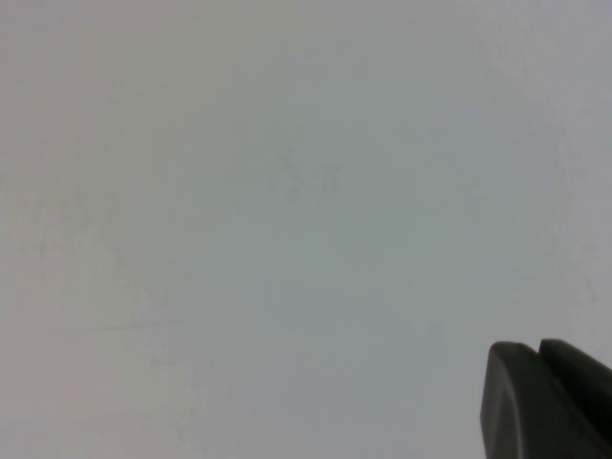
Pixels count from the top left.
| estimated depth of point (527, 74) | 0.563 metres |
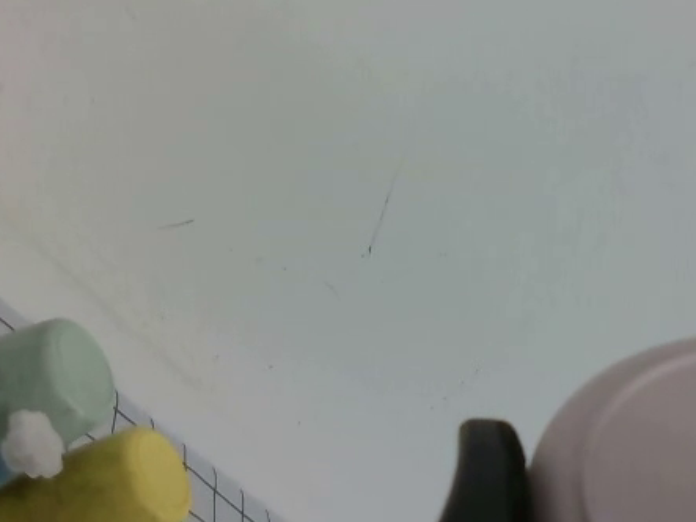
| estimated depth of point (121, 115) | 0.627 metres |
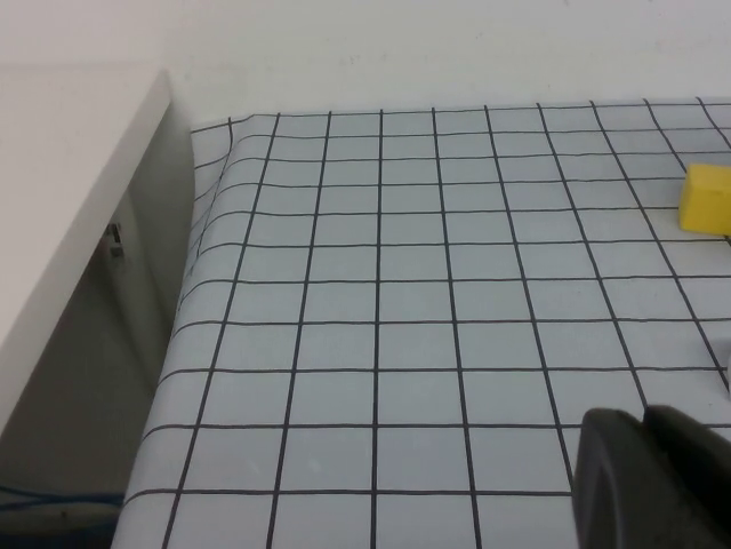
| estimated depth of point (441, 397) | 0.414 metres |
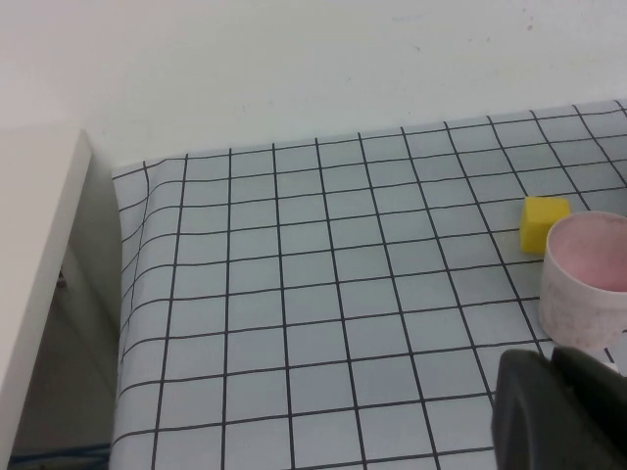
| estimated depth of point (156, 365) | 0.508 metres |
